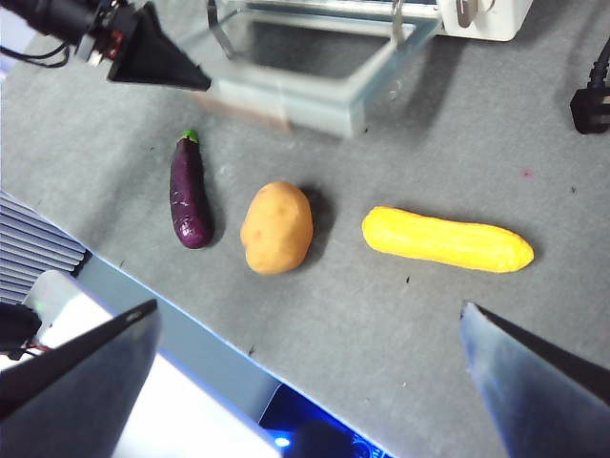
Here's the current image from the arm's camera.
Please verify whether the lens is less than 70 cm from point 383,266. Yep.
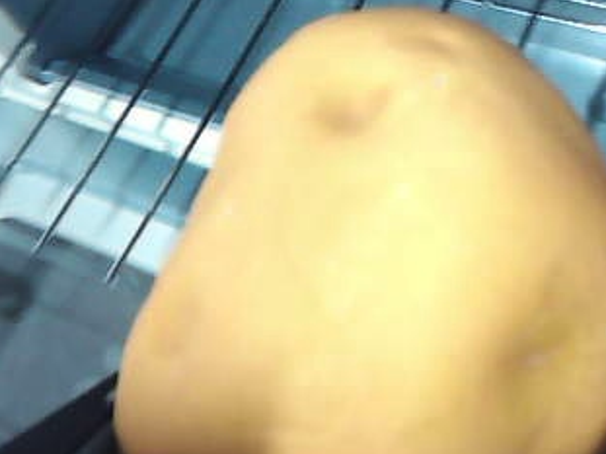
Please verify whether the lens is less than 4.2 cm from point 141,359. Nope.
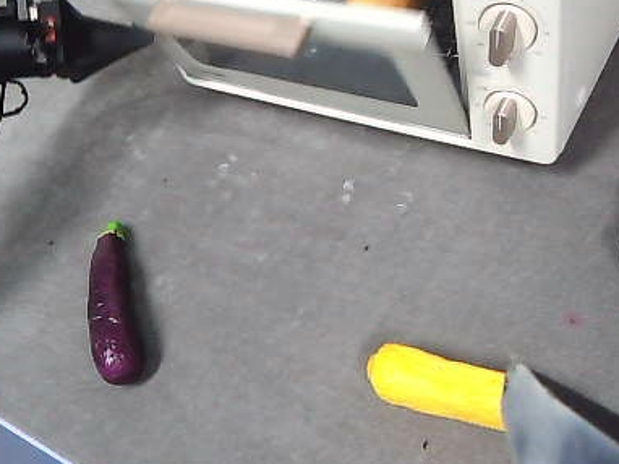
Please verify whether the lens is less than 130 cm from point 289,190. Yep.
